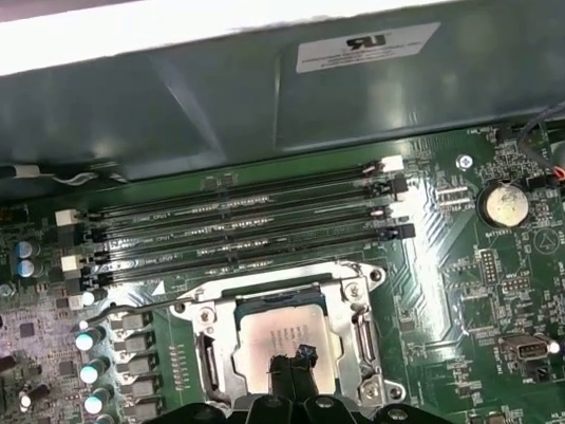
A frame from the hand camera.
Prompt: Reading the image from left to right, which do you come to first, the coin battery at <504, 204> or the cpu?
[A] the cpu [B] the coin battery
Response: A

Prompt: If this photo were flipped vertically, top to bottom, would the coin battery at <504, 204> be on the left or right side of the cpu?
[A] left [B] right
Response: B

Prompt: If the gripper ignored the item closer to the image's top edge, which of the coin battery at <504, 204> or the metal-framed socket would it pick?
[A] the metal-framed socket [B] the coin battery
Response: A

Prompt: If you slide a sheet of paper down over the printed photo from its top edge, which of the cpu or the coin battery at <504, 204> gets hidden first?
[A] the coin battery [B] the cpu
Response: A

